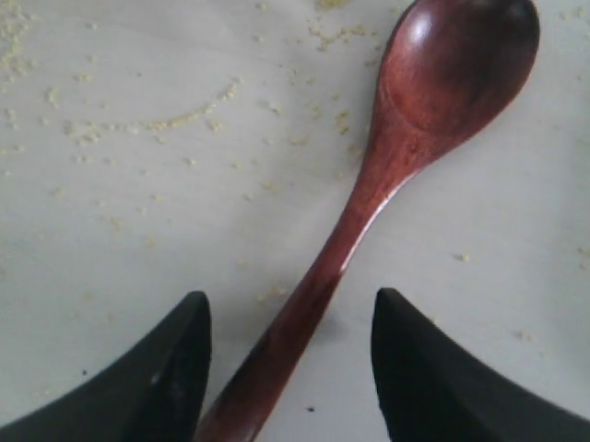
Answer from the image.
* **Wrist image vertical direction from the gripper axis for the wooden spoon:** Up.
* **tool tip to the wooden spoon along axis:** 4 cm.
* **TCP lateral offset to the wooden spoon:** 5 cm right.
